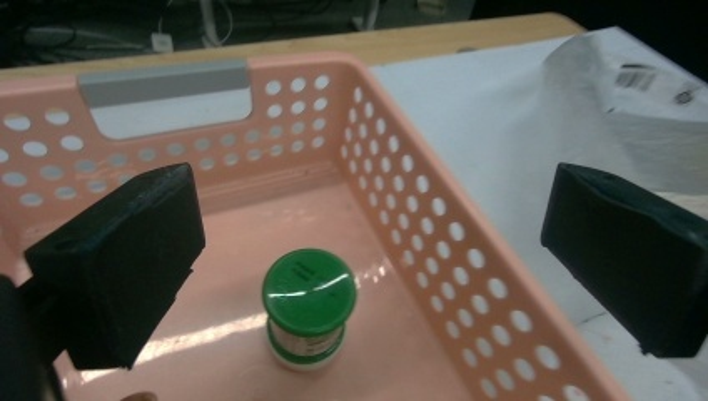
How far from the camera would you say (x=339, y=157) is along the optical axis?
259 millimetres

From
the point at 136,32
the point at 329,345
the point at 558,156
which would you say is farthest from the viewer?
the point at 136,32

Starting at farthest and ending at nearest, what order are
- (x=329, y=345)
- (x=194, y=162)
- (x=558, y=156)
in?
(x=558, y=156), (x=194, y=162), (x=329, y=345)

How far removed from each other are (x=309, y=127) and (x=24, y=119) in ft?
0.472

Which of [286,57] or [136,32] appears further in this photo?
[136,32]

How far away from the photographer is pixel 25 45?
121.7 cm

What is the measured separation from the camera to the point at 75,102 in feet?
0.564

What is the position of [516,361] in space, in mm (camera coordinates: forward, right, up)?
(150, 67, -67)

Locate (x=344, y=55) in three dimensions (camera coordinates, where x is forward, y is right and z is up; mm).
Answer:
(216, -6, 87)

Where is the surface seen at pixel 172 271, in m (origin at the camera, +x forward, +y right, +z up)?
(0.074, -0.037, -0.014)

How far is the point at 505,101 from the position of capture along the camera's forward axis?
35.2 cm

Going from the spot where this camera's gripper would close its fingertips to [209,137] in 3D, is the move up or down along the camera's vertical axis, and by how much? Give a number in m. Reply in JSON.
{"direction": "up", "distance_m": 0.032}

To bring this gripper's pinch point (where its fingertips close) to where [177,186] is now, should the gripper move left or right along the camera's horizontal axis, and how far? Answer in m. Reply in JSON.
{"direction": "left", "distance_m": 0.042}

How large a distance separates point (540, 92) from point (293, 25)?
1356mm

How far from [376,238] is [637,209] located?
17.6 cm

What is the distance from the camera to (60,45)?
49.32 inches

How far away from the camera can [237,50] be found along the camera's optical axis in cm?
37.9

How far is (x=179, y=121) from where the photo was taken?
11.09 inches

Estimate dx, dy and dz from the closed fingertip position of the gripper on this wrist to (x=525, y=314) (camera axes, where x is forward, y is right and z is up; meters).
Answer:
(0.033, 0.062, -0.049)

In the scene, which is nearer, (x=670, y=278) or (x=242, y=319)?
(x=670, y=278)

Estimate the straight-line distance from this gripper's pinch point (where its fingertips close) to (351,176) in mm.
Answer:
142

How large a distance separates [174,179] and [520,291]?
127mm

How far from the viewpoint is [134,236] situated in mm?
63

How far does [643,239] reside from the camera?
0.063 m

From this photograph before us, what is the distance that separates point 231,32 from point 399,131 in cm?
143.5

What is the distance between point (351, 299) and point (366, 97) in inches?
4.59

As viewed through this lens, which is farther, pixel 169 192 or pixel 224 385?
pixel 224 385
